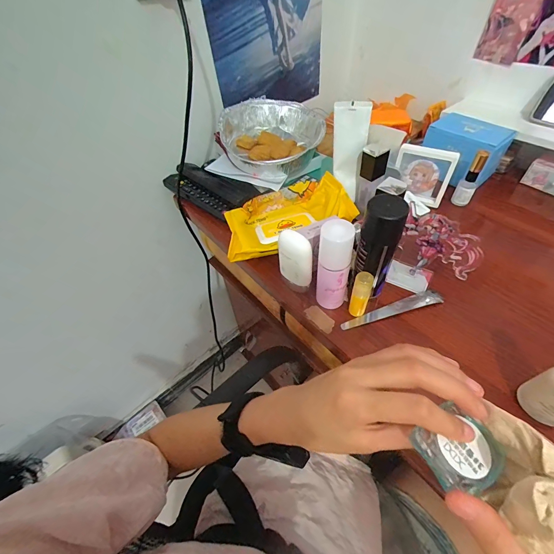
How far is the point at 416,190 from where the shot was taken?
1.708ft

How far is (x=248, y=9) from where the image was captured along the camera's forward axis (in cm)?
51.7

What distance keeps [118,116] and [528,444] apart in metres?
0.562

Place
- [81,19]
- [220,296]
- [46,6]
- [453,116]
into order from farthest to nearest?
1. [220,296]
2. [453,116]
3. [81,19]
4. [46,6]

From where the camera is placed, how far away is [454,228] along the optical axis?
33.8 cm

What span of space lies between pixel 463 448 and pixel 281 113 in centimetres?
59.9

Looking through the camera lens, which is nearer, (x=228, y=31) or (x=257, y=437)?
(x=257, y=437)

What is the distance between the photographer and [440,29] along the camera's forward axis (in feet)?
2.114

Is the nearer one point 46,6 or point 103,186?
point 46,6

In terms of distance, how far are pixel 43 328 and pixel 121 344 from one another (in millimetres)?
225

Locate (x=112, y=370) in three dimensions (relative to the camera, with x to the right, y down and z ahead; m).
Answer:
(-0.499, 0.283, 0.898)

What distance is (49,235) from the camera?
46.4cm

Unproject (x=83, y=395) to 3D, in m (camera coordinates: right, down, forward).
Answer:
(-0.574, 0.352, 0.877)

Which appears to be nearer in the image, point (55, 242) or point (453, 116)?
point (55, 242)

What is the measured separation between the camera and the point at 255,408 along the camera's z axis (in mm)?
288

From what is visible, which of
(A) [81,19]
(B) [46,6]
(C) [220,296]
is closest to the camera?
(B) [46,6]

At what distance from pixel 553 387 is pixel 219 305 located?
2.771 feet

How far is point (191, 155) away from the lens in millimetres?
584

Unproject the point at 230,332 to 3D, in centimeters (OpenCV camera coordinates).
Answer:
(-17.2, 20.6, 109.9)

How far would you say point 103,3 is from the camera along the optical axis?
1.125 ft

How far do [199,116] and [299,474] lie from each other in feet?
2.047

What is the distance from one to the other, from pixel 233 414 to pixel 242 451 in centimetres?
3.5

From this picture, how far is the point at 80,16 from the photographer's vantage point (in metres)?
0.292
